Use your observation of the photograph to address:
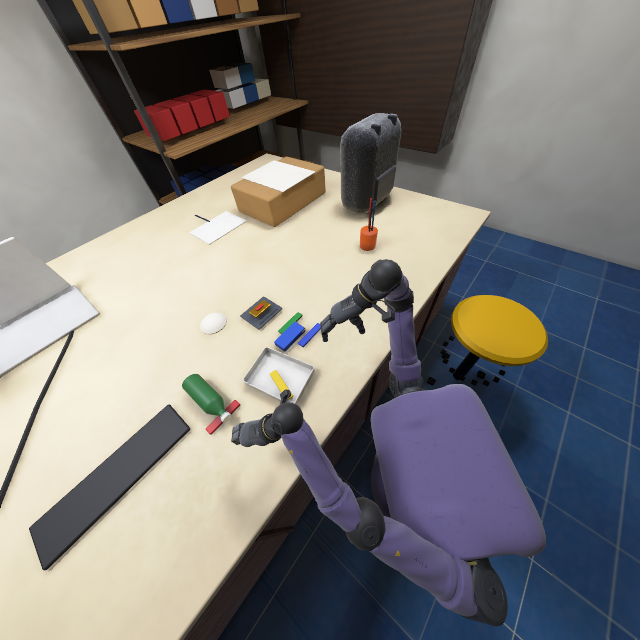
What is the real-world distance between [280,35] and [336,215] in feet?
7.62

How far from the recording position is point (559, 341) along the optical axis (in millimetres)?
1945

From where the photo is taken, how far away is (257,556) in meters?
0.99

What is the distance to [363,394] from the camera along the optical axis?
45.52 inches

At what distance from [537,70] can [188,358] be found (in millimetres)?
3168

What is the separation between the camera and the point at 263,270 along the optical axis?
1.34m

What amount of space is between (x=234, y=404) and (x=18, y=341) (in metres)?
1.11

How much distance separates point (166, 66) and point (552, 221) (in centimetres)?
402.6

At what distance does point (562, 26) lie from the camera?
5.780 ft

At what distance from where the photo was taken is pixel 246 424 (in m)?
0.65

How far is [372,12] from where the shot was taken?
1944 mm

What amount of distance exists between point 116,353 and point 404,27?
2.87 meters

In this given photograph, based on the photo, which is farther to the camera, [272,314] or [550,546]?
[550,546]

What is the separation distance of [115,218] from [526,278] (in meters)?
4.35

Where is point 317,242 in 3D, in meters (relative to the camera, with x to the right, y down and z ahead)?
(-0.014, -0.445, 1.457)

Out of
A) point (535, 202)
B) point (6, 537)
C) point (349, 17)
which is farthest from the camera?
point (535, 202)

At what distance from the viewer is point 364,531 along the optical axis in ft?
1.72

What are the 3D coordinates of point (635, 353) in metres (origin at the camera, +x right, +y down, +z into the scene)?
(2.287, 0.243, 1.840)

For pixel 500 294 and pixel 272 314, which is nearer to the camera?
pixel 272 314

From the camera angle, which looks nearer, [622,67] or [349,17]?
[622,67]

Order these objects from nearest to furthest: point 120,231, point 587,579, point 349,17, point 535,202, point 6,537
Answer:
1. point 6,537
2. point 587,579
3. point 120,231
4. point 349,17
5. point 535,202

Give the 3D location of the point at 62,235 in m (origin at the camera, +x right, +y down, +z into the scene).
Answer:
(-2.655, -0.871, 2.617)

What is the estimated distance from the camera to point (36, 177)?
230.6 cm
